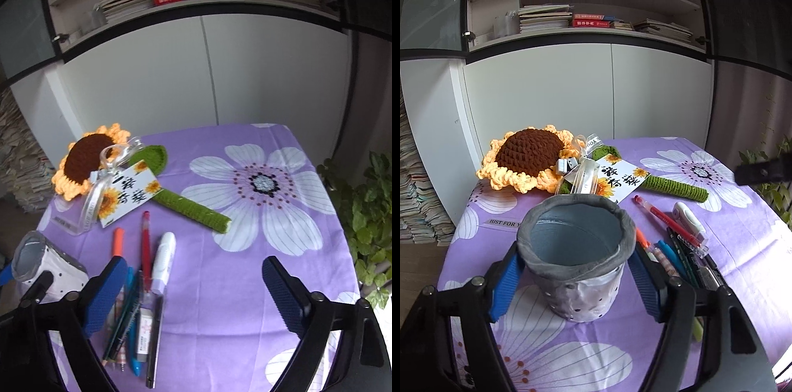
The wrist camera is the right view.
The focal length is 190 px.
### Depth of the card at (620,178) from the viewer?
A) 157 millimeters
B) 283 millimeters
B

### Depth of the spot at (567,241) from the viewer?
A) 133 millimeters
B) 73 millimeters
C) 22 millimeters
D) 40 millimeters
A

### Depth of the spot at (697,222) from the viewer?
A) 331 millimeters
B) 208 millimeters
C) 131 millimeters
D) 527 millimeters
B

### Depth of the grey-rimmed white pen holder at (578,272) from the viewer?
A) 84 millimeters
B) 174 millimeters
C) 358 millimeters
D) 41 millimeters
A

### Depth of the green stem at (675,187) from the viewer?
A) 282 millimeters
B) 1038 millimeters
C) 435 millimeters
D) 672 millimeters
A

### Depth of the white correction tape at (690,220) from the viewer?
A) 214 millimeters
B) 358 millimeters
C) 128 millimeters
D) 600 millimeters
A

